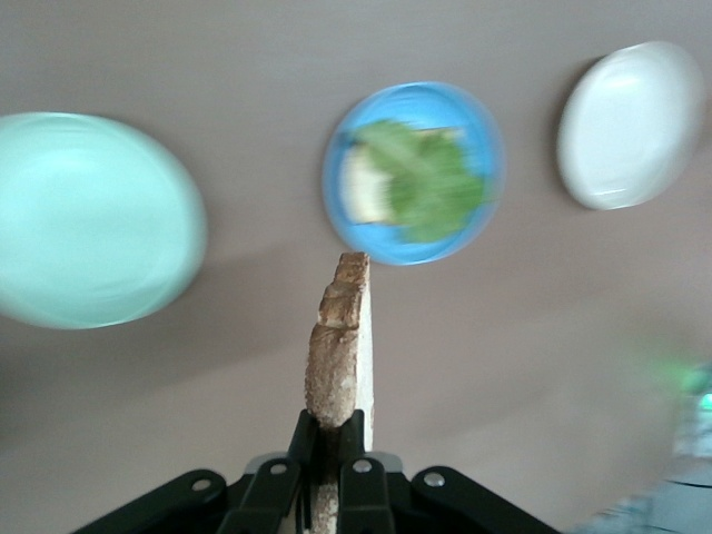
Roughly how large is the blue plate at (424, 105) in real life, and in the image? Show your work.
True size ≈ 19.7 cm
Edges: (413, 82), (413, 264)
Apparent size = 264 - 82 = 182 px
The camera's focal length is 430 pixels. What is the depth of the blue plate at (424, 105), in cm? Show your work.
Depth = focal length × true size / apparent size = 430 × 19.7 / 182 = 46.5 cm
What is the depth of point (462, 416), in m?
0.644
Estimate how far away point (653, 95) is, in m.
0.554
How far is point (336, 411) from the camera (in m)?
0.144
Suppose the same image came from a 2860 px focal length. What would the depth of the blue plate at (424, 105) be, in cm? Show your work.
Depth = focal length × true size / apparent size = 2860 × 19.7 / 182 = 309.6 cm
